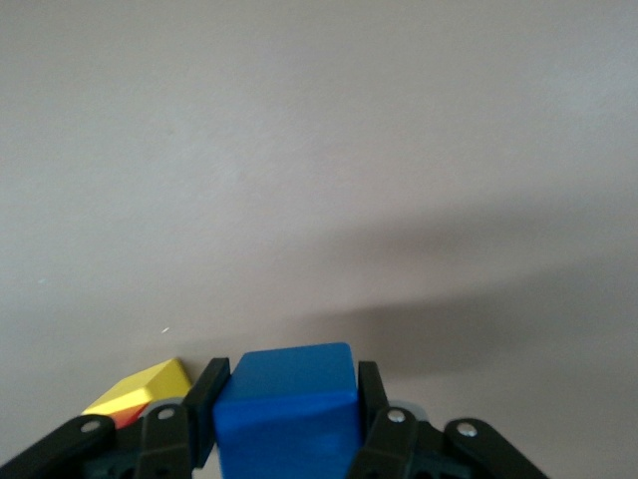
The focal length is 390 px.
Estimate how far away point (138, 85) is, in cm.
26.8
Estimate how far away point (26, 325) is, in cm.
29.6
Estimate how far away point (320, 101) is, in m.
0.262
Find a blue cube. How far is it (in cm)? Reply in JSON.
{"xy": [286, 406], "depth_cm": 12.4}
